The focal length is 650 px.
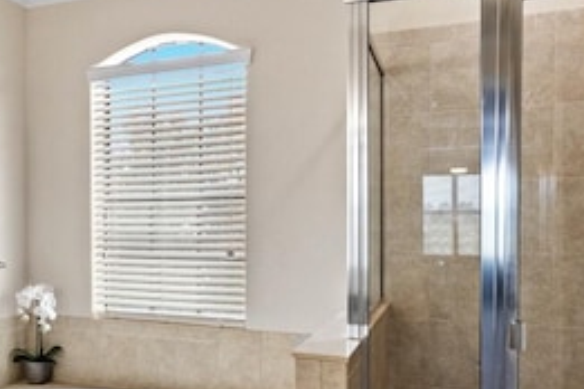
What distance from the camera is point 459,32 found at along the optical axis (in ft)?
7.47

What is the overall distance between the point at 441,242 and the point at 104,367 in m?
1.75

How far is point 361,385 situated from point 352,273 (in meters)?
0.35

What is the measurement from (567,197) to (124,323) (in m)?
1.95

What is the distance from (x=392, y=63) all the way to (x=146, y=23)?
134cm

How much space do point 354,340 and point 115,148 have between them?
178 cm

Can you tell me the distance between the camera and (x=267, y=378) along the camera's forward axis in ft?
9.59

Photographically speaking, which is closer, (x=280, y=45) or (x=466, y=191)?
(x=466, y=191)

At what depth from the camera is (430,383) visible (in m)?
2.44

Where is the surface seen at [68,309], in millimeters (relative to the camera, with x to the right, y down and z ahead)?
(-1165, 601, 3183)

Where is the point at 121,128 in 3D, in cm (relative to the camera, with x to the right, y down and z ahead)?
(-87, -34, 319)

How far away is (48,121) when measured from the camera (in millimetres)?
3255

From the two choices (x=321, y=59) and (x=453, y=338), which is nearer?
(x=453, y=338)

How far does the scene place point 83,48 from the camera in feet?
10.6

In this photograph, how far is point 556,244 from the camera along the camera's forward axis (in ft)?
7.57

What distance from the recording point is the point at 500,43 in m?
2.12

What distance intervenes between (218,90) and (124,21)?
0.63 m

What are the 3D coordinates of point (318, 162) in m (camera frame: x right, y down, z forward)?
(0.09, -0.14, 2.92)

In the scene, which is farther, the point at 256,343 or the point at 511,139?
the point at 256,343

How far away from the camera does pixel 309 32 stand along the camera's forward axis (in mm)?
2946

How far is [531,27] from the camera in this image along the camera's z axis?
2.16m
